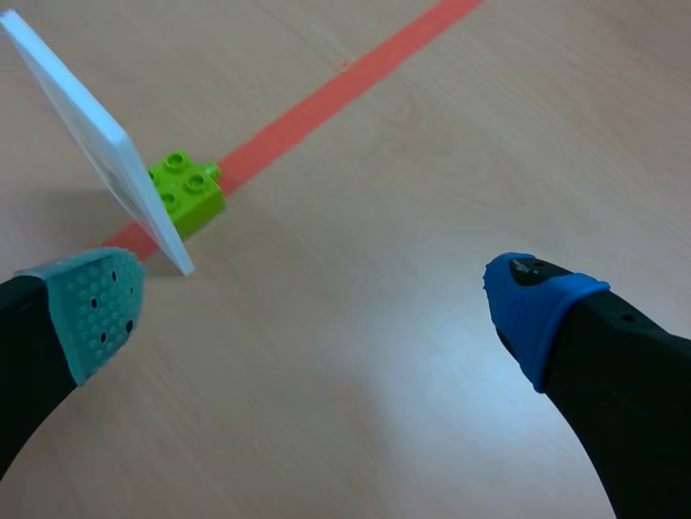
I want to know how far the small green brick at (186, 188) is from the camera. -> around 20.5 centimetres
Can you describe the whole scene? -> A two-fingered gripper with rubbery tips, one teal and one blue, is open above a light wood-look surface. A red stripe runs diagonally across the surface. Toward the left, a flat white panel stands tilted in front of a bright green toy brick.
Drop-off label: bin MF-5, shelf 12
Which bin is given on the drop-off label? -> Bin MF-5
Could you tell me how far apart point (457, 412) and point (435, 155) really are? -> around 13.9 centimetres
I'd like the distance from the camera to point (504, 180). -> around 24.2 centimetres
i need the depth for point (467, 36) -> around 28.4 centimetres
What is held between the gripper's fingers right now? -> Nothing; the gripper is empty.
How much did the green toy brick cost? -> The photo can't show what the brick cost.
